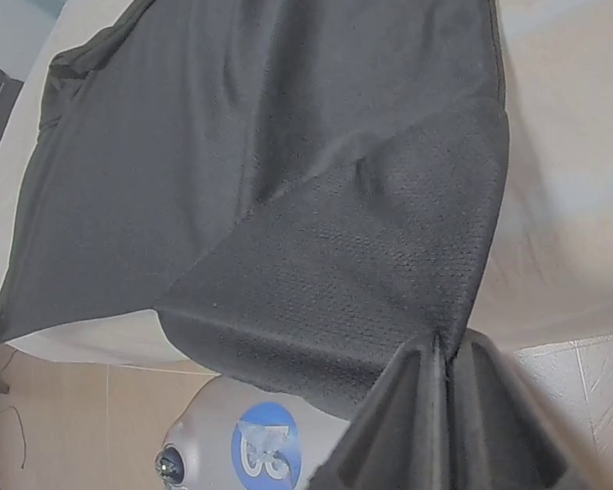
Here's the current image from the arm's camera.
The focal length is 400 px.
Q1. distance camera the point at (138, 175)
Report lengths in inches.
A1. Roughly 11.9 in.

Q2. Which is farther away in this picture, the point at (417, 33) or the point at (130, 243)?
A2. The point at (130, 243).

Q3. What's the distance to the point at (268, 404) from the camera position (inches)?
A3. Roughly 16.2 in.

